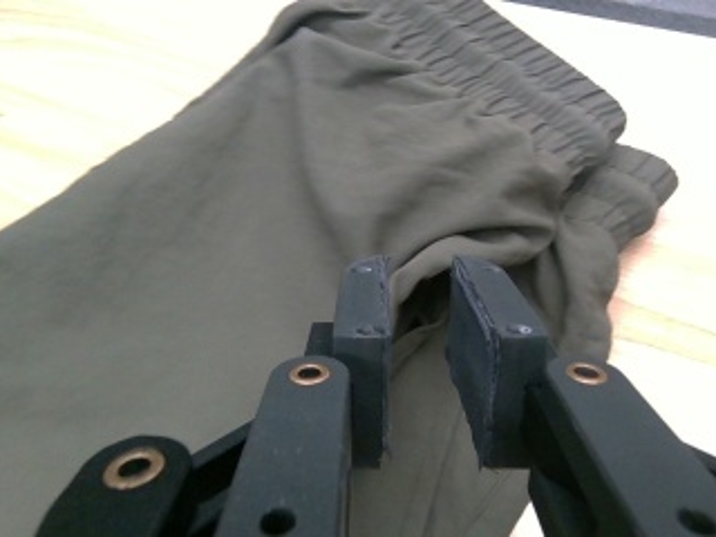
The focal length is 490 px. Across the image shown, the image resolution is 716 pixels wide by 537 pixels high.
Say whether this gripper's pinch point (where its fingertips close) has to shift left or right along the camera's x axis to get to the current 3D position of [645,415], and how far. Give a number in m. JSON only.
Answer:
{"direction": "right", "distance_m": 0.022}

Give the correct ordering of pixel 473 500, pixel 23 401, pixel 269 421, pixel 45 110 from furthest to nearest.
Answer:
pixel 45 110 → pixel 23 401 → pixel 473 500 → pixel 269 421

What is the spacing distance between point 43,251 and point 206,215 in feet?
0.24

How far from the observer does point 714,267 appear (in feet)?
0.63

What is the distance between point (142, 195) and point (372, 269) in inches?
6.58

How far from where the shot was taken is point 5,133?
29.4cm

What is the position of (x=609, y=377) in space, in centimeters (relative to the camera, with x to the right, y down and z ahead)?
(3.6, 1.5, 6.8)

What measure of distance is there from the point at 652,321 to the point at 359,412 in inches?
6.20

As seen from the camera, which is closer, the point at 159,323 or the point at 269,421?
the point at 269,421

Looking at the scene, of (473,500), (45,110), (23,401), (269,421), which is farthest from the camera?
(45,110)

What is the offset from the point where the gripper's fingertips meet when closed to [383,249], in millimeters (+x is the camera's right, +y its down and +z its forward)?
(-3, -14, 89)

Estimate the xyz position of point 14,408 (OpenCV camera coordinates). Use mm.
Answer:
(-137, 56, 199)

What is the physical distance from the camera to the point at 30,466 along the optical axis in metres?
0.19

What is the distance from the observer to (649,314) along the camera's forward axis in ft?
0.61

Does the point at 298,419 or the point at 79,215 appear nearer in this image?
the point at 298,419

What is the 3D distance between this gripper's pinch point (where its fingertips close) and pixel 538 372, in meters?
0.04

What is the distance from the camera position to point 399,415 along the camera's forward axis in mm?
178

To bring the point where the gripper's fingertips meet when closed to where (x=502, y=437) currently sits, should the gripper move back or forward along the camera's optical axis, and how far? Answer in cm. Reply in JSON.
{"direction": "back", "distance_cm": 3.5}

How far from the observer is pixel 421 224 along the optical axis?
0.20m

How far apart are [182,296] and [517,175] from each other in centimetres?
15.2

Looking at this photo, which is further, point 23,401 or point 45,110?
point 45,110

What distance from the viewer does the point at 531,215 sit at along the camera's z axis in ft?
0.63

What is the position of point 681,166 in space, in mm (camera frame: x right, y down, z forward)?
(149, -47, 217)

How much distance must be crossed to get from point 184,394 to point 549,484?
160 millimetres

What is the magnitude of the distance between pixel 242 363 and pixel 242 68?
0.549ft

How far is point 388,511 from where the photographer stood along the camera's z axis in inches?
6.43

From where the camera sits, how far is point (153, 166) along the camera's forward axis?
23.3cm
